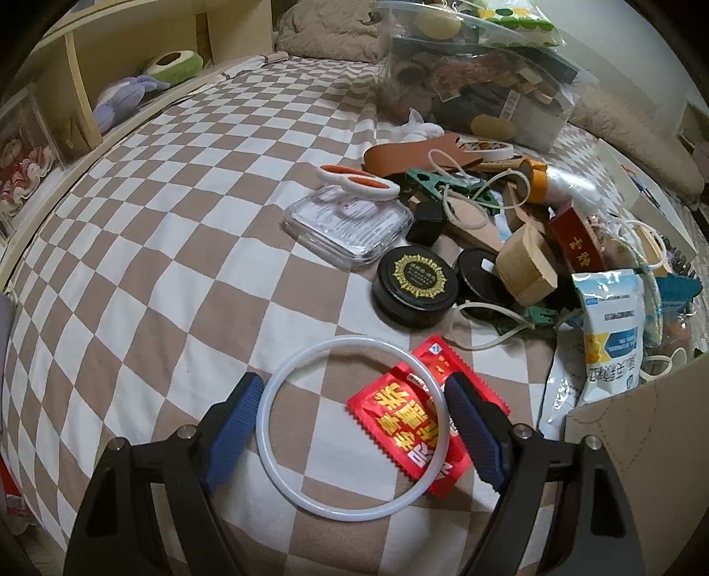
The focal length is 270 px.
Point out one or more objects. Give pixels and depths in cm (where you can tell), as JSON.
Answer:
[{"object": "thin ring", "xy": [355, 448]}, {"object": "checked bedspread", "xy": [146, 248], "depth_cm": 15.7}, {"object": "red sachet", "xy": [426, 426], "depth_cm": 11.4}]

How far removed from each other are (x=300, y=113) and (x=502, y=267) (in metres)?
0.347

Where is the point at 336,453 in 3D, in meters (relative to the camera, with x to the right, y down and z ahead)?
(-0.007, 0.065, 0.106)

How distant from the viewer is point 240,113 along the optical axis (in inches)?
12.19

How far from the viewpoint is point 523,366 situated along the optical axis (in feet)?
0.458

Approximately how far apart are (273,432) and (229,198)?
180mm

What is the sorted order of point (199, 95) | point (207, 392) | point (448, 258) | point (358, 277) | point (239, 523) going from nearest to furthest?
1. point (239, 523)
2. point (207, 392)
3. point (358, 277)
4. point (448, 258)
5. point (199, 95)

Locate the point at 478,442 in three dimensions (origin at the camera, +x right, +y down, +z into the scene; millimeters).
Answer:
(42, 46, 75)

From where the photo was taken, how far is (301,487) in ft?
0.312

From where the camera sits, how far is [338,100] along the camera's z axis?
359mm

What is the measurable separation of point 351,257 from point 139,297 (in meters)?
0.140

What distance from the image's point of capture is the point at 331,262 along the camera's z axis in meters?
0.166

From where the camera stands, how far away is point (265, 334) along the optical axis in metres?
0.135

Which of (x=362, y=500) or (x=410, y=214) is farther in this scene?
(x=410, y=214)

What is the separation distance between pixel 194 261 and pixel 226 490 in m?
0.136

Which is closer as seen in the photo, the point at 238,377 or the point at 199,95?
the point at 238,377

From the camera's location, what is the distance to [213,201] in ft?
0.623

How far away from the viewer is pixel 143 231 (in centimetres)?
16.5
